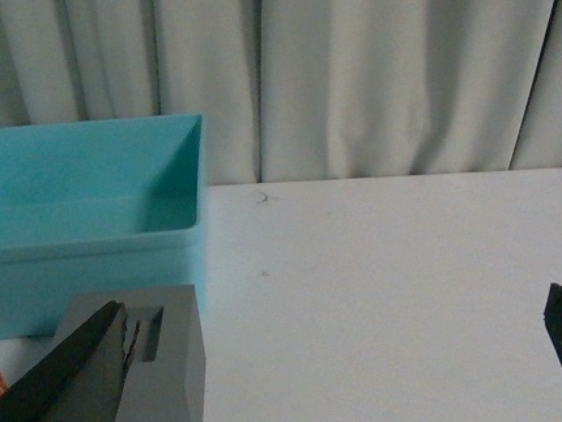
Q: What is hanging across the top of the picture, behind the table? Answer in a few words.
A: A pale grey curtain
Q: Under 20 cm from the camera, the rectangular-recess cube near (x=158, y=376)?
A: nope
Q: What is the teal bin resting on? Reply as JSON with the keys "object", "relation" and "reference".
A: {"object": "teal bin", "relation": "on", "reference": "white table"}
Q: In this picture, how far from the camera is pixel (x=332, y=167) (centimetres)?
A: 65.3
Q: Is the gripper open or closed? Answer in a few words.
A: It is open
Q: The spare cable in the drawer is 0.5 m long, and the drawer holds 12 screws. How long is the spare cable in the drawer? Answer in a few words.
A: 0.5 m
